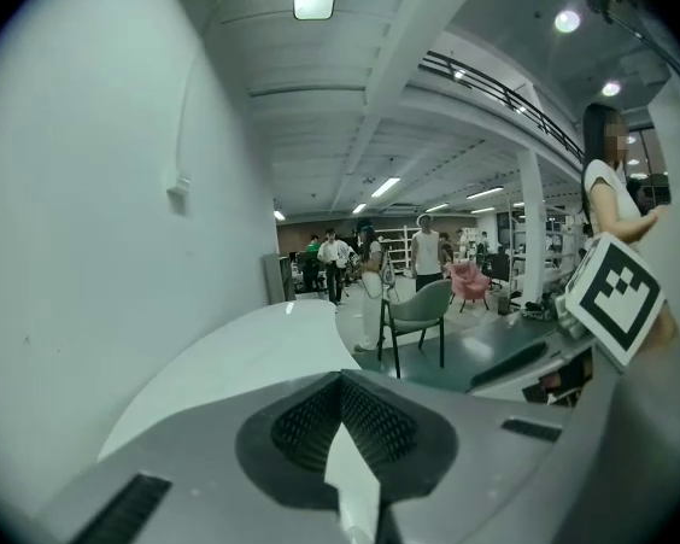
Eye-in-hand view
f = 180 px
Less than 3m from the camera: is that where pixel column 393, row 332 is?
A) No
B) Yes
B) Yes
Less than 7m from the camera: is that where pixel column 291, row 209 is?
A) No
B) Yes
B) Yes
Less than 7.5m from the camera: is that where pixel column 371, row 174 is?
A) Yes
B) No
A) Yes
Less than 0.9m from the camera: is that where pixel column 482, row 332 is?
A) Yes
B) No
B) No
